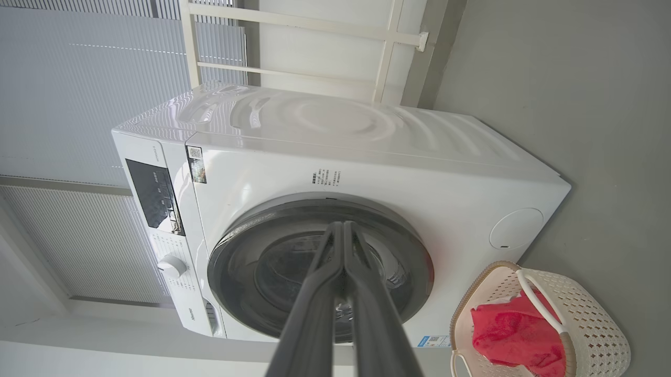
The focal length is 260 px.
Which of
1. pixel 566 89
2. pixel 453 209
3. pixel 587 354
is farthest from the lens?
pixel 566 89

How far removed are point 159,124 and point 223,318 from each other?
0.453 metres

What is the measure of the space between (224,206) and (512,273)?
57.8 cm

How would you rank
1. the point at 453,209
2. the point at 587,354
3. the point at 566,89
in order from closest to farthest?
the point at 587,354, the point at 453,209, the point at 566,89

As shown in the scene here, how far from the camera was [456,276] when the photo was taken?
20.85 inches

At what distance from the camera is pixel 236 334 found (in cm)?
65.3

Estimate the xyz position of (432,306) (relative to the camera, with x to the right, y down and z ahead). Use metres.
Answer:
(0.219, 0.222, 0.584)

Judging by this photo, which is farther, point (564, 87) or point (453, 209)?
point (564, 87)

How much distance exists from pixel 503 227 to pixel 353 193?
0.285 metres

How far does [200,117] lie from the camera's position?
19.74 inches

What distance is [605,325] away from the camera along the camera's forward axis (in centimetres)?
35.7

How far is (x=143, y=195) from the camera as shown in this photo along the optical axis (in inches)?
18.01

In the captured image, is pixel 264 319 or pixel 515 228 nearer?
pixel 515 228

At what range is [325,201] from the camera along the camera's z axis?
426 millimetres

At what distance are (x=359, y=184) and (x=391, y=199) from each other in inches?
2.48

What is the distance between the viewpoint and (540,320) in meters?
0.449

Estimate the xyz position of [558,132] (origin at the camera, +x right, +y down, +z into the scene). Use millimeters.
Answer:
(484, -166, 548)

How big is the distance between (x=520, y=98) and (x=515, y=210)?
40.7cm

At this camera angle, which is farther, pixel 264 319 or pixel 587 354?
pixel 264 319

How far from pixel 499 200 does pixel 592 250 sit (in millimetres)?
206

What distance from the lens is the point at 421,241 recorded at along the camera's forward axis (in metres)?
0.461

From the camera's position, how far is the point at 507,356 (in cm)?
47.8

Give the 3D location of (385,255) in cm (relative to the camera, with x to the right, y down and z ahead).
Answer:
(9.7, 9.0, 50.3)
